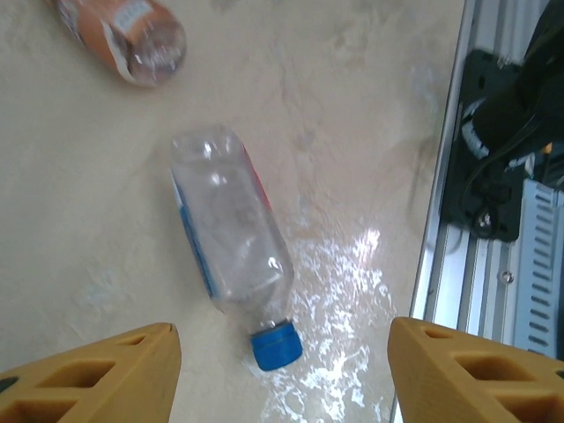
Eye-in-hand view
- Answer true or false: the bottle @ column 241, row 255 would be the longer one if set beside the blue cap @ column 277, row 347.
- True.
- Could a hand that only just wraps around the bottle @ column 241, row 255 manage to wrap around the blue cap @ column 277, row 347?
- Yes.
